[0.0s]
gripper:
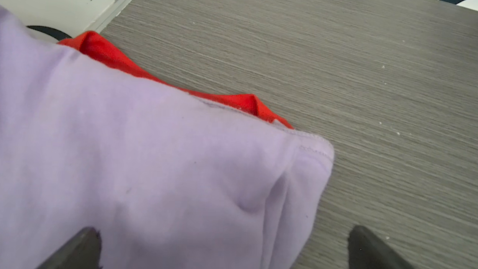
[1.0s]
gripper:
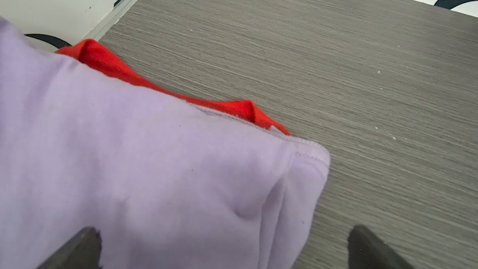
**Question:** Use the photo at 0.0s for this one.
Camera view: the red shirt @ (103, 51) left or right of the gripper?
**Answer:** Left.

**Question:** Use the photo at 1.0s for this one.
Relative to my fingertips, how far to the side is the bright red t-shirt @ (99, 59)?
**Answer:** Left by 10.6cm.

